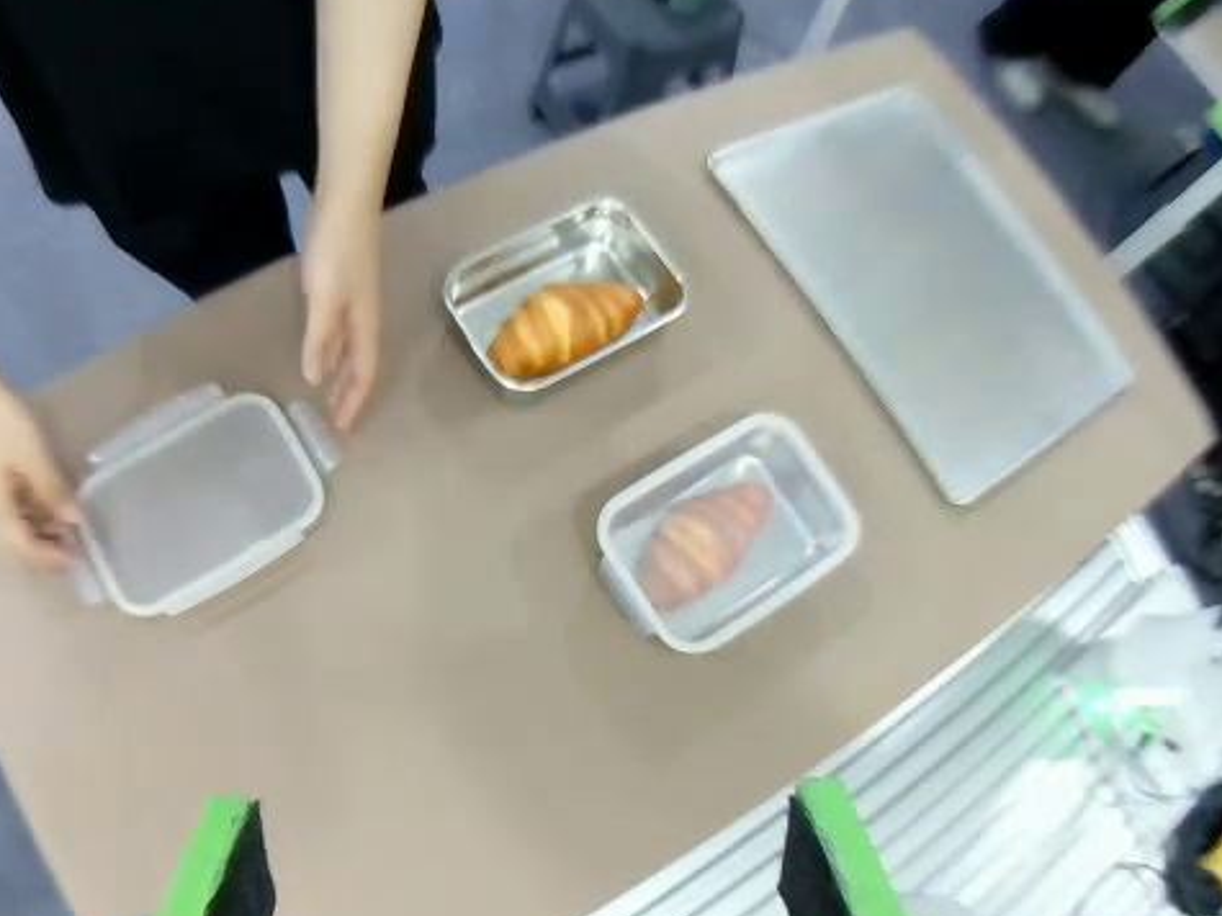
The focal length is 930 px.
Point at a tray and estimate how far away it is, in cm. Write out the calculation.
Location: (592, 243)
Endpoints: (468, 343), (659, 248)
Apparent size = √((659 - 468)² + (343 - 248)²) = 213 px
Real size ≈ 18.2 cm
Depth = focal length × real size / apparent size = 930 × 18.2 / 213 = 79.5 cm
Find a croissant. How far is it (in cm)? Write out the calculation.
Location: (564, 322)
Endpoints: (546, 288), (580, 357)
Apparent size = √((580 - 546)² + (357 - 288)²) = 77 px
Real size ≈ 6.3 cm
Depth = focal length × real size / apparent size = 930 × 6.3 / 77 = 76.1 cm
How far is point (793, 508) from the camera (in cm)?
75.2
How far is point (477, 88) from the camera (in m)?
1.926
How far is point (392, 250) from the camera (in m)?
0.785
